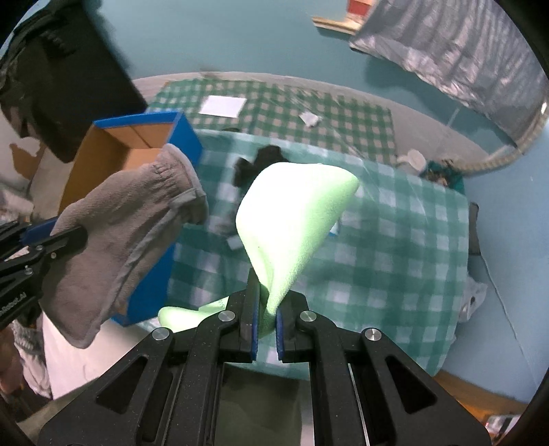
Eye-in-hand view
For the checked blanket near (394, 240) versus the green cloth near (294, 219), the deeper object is the checked blanket.
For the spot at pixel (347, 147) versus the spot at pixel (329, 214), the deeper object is the spot at pixel (347, 147).
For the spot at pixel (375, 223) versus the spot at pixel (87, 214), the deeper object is the spot at pixel (375, 223).
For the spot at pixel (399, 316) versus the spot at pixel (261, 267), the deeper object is the spot at pixel (399, 316).
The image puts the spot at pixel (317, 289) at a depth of 30.3 cm.
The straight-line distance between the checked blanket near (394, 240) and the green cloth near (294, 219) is 30.1 cm.
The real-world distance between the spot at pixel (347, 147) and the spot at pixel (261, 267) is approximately 76.5 cm.
